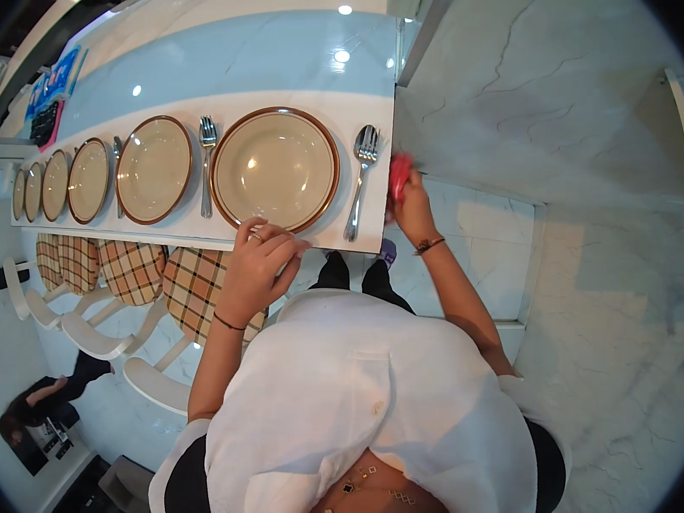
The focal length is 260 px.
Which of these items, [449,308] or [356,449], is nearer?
[356,449]

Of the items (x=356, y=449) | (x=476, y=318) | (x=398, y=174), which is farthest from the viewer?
(x=398, y=174)

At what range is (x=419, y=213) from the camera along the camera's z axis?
436mm

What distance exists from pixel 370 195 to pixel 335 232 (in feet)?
0.270

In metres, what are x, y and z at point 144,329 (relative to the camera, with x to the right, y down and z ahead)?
(-0.625, 0.227, 0.634)

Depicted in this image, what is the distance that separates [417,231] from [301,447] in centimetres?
37.5

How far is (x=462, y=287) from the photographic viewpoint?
40.6cm

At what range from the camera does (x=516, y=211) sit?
135.1 centimetres

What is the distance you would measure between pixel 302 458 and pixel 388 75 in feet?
1.734

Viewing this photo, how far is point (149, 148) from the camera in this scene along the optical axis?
1.234 ft

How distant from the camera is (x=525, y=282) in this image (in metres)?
1.435

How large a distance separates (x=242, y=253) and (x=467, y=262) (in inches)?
55.70

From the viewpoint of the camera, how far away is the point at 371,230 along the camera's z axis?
42.6 cm

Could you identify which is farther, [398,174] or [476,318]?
[398,174]

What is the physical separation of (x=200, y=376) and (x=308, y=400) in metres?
0.238

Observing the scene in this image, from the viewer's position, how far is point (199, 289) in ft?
2.378

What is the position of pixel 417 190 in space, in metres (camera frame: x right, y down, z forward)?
(0.132, -0.115, 0.435)

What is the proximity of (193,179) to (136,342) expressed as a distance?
1.713 ft

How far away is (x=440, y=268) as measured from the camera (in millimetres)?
425

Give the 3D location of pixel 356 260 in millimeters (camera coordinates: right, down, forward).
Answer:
(76, 19, 1361)

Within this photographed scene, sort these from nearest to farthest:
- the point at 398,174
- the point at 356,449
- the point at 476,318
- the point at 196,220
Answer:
1. the point at 356,449
2. the point at 476,318
3. the point at 398,174
4. the point at 196,220

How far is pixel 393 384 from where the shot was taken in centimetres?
18.4

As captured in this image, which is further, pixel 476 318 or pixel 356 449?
pixel 476 318
